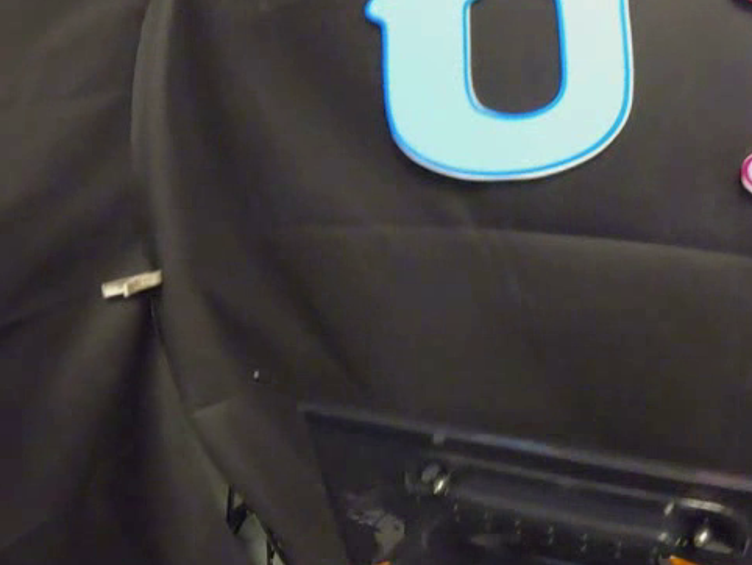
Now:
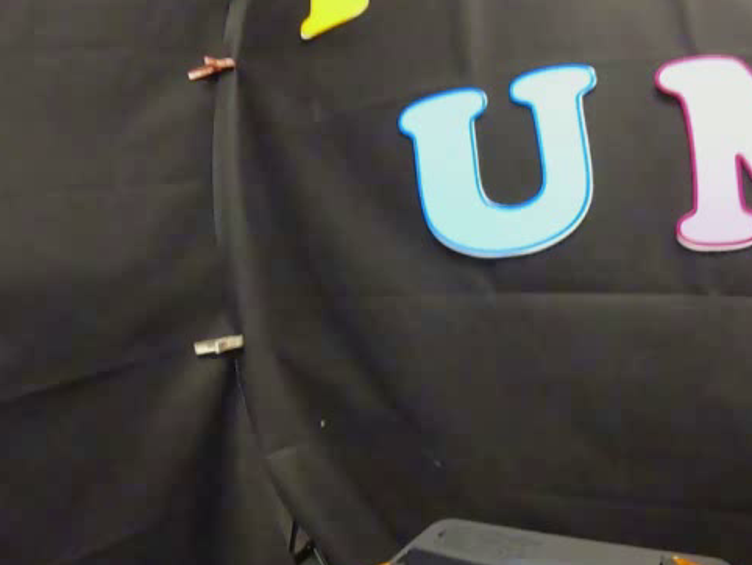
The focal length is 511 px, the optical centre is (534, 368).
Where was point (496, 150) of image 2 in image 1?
[498, 43]
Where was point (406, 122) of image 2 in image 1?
[376, 7]
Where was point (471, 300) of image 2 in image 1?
[446, 234]
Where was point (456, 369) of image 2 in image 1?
[419, 323]
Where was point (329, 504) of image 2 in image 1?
[268, 469]
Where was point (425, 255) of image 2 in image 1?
[387, 173]
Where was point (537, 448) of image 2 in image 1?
[518, 428]
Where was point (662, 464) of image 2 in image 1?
[674, 459]
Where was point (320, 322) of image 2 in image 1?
[251, 256]
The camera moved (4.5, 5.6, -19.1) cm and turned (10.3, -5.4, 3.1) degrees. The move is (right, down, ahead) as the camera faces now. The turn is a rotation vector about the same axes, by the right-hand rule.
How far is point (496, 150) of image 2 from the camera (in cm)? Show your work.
Match in image 1: (498, 43)
Lens distortion: too large to triangulate
Depth ≈ 70.1 cm
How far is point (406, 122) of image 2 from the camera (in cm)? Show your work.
Match in image 1: (376, 7)
Lens distortion: too large to triangulate
Depth ≈ 73.7 cm
